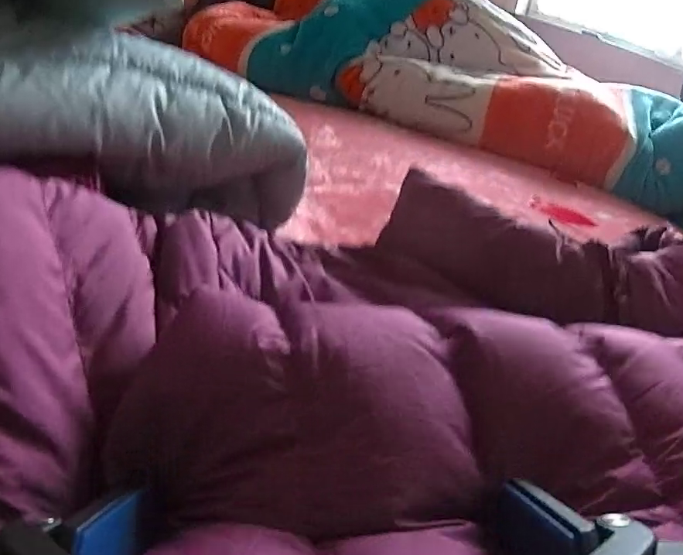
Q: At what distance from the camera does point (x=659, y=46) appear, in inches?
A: 70.8
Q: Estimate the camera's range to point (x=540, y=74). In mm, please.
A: 929
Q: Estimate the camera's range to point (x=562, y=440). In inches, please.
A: 5.9
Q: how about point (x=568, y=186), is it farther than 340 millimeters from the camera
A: yes
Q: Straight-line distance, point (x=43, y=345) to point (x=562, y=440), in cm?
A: 13.8
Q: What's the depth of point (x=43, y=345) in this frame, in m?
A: 0.122
